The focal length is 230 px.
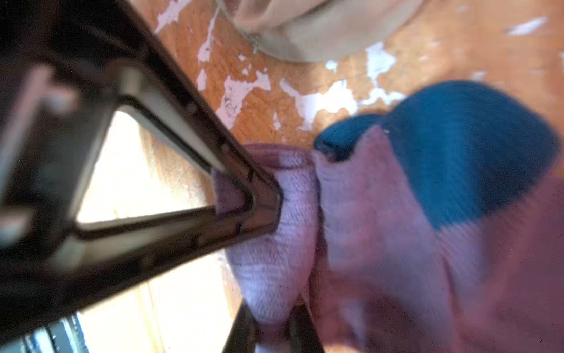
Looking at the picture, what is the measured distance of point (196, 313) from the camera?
132mm

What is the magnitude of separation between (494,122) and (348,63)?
0.175 ft

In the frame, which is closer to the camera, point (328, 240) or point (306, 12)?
point (306, 12)

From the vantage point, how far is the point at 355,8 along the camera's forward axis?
70mm

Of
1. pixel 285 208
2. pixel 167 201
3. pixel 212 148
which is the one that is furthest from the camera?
pixel 167 201

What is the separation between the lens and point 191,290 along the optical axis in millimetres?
130

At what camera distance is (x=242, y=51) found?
9.8 cm

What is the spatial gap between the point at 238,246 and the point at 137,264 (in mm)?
38

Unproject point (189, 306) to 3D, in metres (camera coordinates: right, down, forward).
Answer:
(-0.054, 0.070, 0.132)

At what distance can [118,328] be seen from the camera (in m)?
0.15

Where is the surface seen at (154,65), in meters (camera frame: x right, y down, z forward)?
(-0.028, -0.023, 0.049)

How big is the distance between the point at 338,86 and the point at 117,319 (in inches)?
7.43

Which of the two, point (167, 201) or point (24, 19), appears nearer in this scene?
point (24, 19)

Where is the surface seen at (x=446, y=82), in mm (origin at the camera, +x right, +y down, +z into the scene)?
(59, -32, 84)

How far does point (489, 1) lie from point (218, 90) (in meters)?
0.10

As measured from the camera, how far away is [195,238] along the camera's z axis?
0.202 feet

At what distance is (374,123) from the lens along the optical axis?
3.54 inches

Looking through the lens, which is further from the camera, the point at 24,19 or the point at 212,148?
the point at 212,148

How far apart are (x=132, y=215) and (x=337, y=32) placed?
13.6cm

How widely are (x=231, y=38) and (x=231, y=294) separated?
0.391 feet

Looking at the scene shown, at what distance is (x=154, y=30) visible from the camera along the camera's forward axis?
0.10 metres

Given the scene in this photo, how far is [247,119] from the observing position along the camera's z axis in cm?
10.4

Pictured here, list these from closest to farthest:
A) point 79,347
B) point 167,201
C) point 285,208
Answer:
point 285,208, point 167,201, point 79,347
